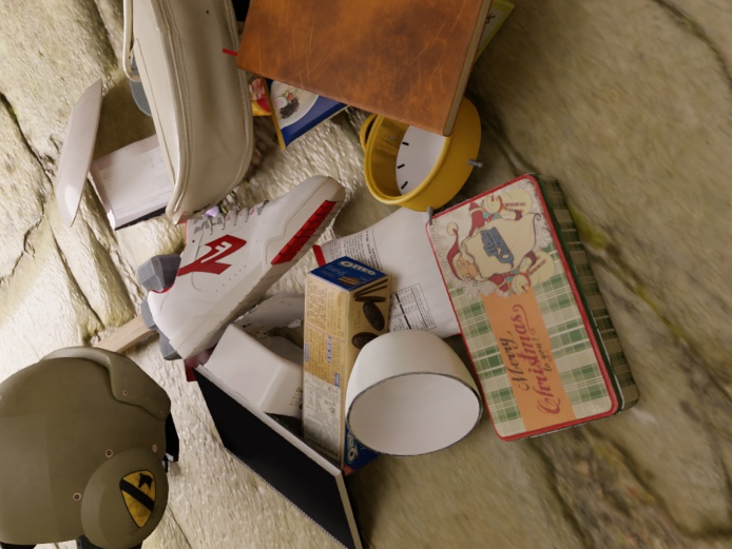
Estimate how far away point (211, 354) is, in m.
1.012
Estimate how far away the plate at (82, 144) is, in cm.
119.1
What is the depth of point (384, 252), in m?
0.892
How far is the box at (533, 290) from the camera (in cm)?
80.4
